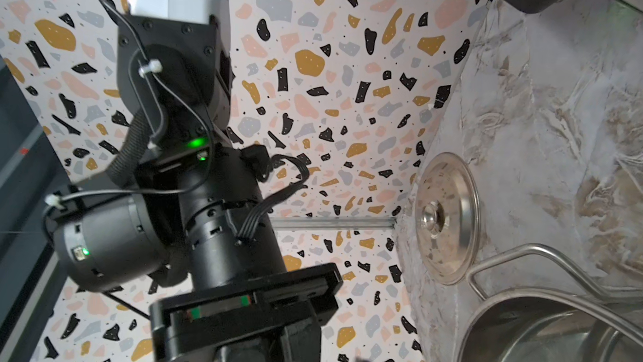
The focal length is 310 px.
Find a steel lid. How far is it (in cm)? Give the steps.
Location: (447, 202)
Edges: (441, 154), (453, 283)
Apparent size = sqrt((453 - 441)^2 + (283 - 154)^2) = 130 px
Physical size: about 24.8 cm
Distance from the camera = focal length * physical size / apparent size = 310 * 24.8 / 130 = 59.1 cm
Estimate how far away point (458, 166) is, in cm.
59.5
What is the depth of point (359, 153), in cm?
81.7
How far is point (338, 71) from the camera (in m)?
0.66
